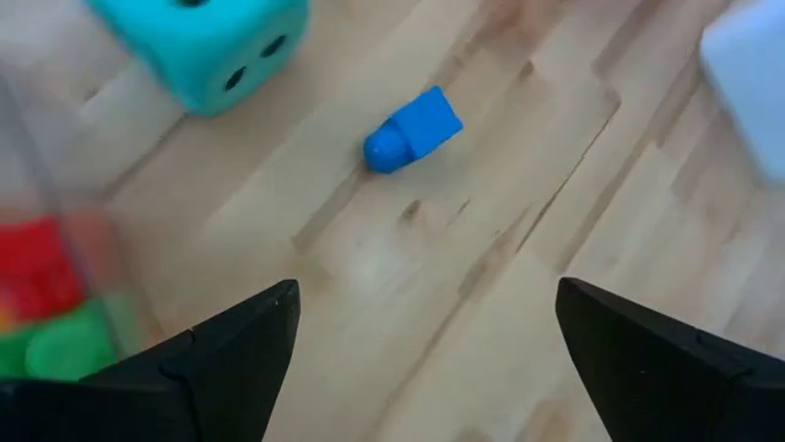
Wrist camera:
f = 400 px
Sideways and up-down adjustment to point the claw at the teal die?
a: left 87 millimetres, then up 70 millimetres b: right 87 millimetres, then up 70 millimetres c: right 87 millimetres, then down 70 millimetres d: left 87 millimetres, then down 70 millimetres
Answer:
a: left 87 millimetres, then up 70 millimetres
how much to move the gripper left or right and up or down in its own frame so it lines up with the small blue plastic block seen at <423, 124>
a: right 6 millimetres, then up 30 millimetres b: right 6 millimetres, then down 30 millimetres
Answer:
a: right 6 millimetres, then up 30 millimetres
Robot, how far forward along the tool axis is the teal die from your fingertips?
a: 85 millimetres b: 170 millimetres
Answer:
a: 85 millimetres
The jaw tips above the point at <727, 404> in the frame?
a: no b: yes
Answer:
b: yes
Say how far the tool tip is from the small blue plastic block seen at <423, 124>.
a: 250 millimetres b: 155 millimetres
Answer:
b: 155 millimetres
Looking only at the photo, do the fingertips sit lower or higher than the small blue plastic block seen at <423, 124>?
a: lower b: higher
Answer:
a: lower
